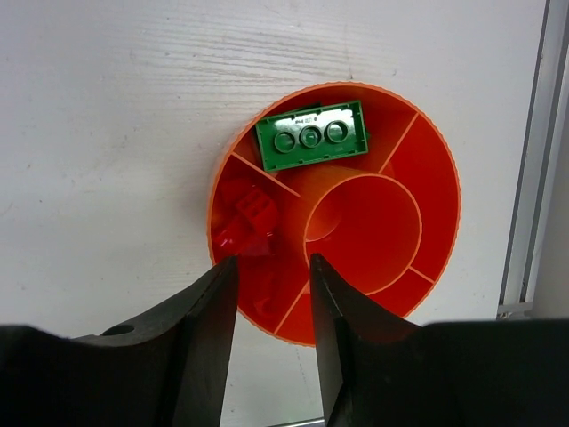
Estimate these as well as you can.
Could you figure out which of point (319,60) and point (319,400) is farther away? Reply in plain English. It's point (319,400).
More than 10 cm between the camera and point (192,216)? True or false? True
Using depth, how far is point (148,45) from point (319,400)? Answer in cm. Reply in plain English. Roughly 32.8 cm in a straight line.
Compute the depth of point (148,45) in camera coordinates. Answer in cm. Reply in plain English. Point (148,45) sits about 23.4 cm away.
I want to know how far point (29,44) is from the camera. Answer in cm. Reply in plain English. It's roughly 21.8 cm from the lens.
